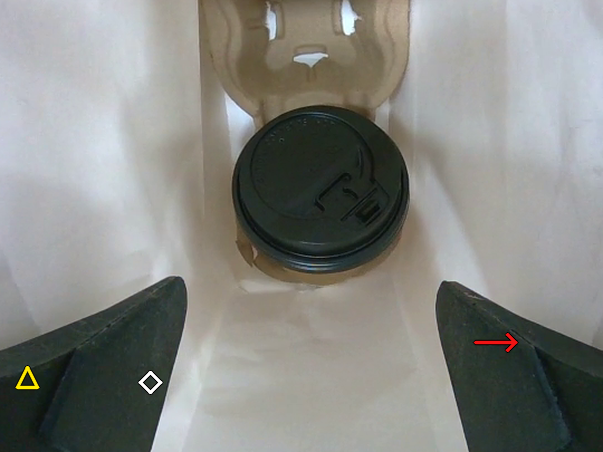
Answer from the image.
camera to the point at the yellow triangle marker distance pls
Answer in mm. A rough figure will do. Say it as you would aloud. sixty-nine millimetres
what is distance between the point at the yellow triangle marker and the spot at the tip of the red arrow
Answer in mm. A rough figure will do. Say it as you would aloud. ninety millimetres
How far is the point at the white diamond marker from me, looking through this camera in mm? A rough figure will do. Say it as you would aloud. one hundred seventeen millimetres
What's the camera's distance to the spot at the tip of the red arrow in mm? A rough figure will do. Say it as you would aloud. eighty-nine millimetres
